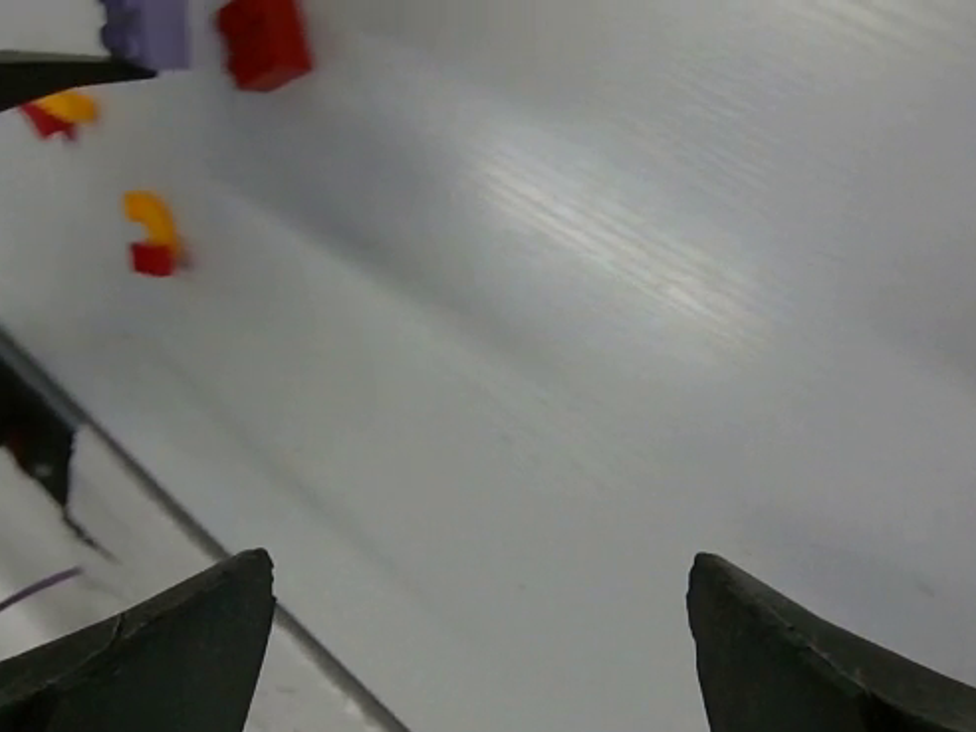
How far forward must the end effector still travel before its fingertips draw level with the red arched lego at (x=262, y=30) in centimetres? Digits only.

25.3

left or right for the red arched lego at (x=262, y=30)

left

